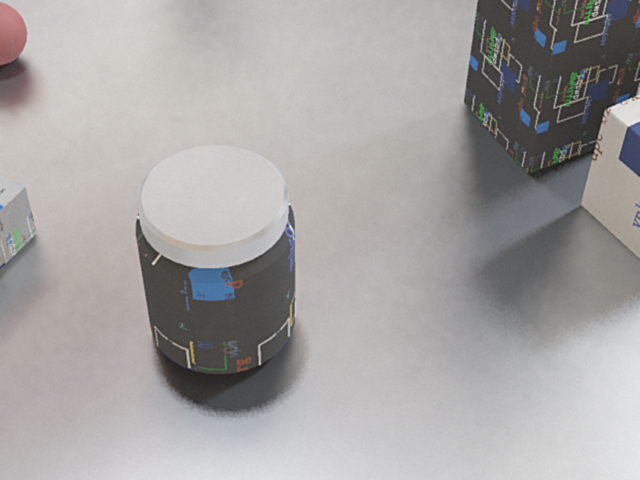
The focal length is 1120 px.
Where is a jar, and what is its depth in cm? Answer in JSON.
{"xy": [217, 258], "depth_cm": 49.5}
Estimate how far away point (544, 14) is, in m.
0.59
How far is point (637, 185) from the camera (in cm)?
59.2
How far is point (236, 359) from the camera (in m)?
0.55
